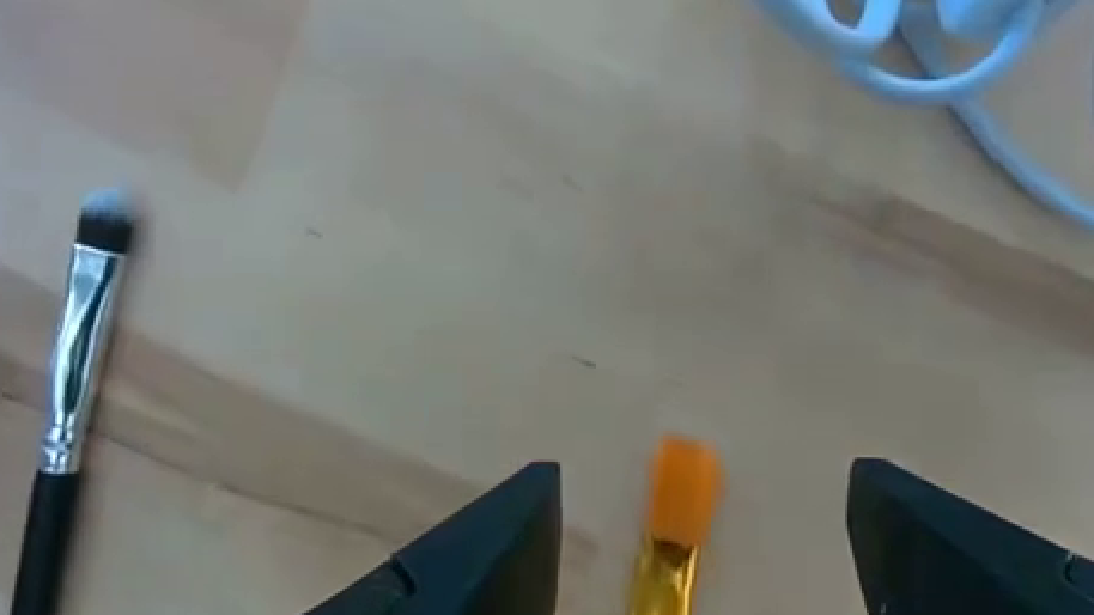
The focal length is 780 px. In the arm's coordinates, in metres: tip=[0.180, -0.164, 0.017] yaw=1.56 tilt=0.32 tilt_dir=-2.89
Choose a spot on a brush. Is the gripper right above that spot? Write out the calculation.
Brush: pixel (688, 470)
Spot straight below the gripper: (720, 461)
Error right in the image ≈ -0.005 m
Error up in the image ≈ -0.001 m
Image right, in the arm's axes = (cos(yaw), sin(yaw)) = (cos(1.56), sin(1.56)) = (0.011, 1.000)
Image up, in the arm's axes = (-sin(yaw), cos(yaw)) = (-1.000, 0.011)
Move = error right * image right + error up * image up = -0.005 * (0.011, 1.000) + (-0.001) * (-1.000, 0.011) = (0.001, -0.005) m
Goal = tip + move = (0.180, -0.164) + (0.001, -0.005) = (0.181, -0.169) m
Distance to move = sqrt(0.001^2 + (-0.005)^2) = 0.005 m
Lined up (within 0.02 m)? 0.005 < 0.02, so yes
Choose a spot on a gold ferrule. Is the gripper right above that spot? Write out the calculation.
Gold ferrule: pixel (666, 561)
Spot straight below the gripper: (720, 461)
Error right in the image ≈ -0.009 m
Error up in the image ≈ -0.018 m
Image right, in the arm's axes = (cos(yaw), sin(yaw)) = (cos(1.56), sin(1.56)) = (0.011, 1.000)
Image up, in the arm's axes = (-sin(yaw), cos(yaw)) = (-1.000, 0.011)
Move = error right * image right + error up * image up = -0.009 * (0.011, 1.000) + (-0.018) * (-1.000, 0.011) = (0.018, -0.009) m
Goal = tip + move = (0.180, -0.164) + (0.018, -0.009) = (0.198, -0.173) m
Distance to move = sqrt(0.018^2 + (-0.009)^2) = 0.02012 m
Lined up (within 0.02 m)? 0.02012 >= 0.02, so no
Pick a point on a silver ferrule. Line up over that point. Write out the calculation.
Silver ferrule: pixel (82, 341)
Spot straight below the gripper: (720, 461)
Error right in the image ≈ -0.115 m
Error up in the image ≈ 0.021 m
Image right, in the arm's axes = (cos(yaw), sin(yaw)) = (cos(1.56), sin(1.56)) = (0.011, 1.000)
Image up, in the arm's axes = (-sin(yaw), cos(yaw)) = (-1.000, 0.011)
Move = error right * image right + error up * image up = -0.115 * (0.011, 1.000) + 0.021 * (-1.000, 0.011) = (-0.022, -0.115) m
Goal = tip + move = (0.180, -0.164) + (-0.022, -0.115) = (0.158, -0.279) m
Distance to move = sqrt((-0.022)^2 + (-0.115)^2) = 0.117 m
Lined up already (within 0.02 m)? 0.117 >= 0.02, so no
